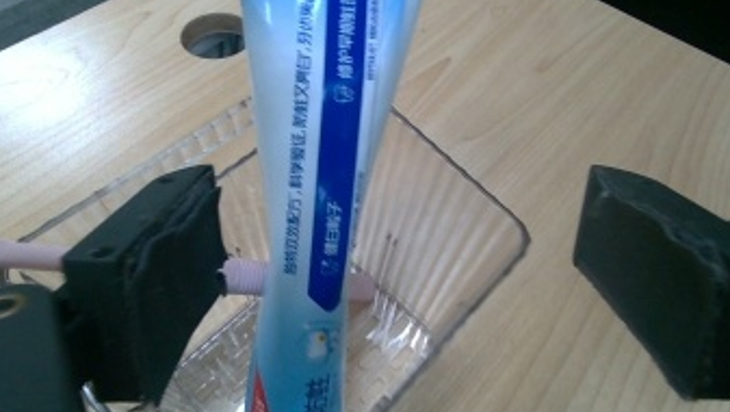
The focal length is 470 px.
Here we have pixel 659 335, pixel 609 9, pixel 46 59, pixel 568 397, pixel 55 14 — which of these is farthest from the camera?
pixel 55 14

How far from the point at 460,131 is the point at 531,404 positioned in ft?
0.531

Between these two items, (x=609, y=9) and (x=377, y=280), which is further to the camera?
(x=609, y=9)

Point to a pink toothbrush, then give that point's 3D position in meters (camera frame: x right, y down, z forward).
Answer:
[18, 254], at (-0.080, 0.011, 0.108)

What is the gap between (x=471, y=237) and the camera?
0.156 metres

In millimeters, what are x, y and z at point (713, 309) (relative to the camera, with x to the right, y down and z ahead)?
(51, 15, 67)

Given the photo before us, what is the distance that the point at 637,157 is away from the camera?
0.296 m

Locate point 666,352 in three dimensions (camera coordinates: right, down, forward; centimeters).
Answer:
(5.0, 2.4, 7.7)

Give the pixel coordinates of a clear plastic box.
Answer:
(475, 222)

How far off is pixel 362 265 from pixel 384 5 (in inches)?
5.46

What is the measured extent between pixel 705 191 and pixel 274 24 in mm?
288

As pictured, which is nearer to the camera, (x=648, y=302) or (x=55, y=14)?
(x=648, y=302)

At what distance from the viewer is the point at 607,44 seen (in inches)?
13.92

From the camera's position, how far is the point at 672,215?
0.256 ft

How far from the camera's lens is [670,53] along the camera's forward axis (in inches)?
13.94

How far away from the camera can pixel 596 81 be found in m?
0.331

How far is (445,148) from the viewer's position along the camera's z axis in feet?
0.949

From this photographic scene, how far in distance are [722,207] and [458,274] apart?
0.695 ft

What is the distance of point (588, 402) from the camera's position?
0.703ft
